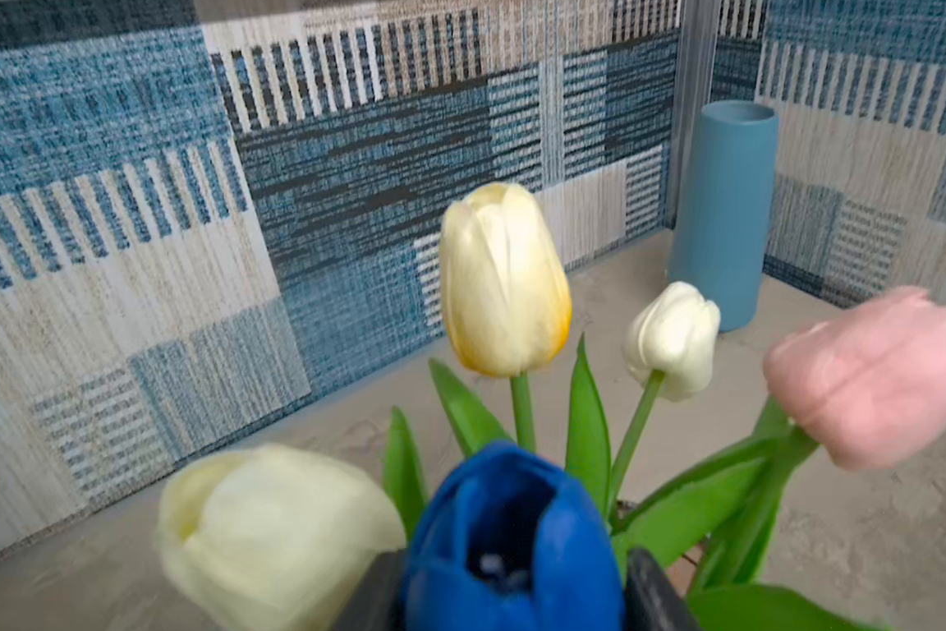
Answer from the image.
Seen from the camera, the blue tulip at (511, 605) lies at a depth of 71 millimetres.
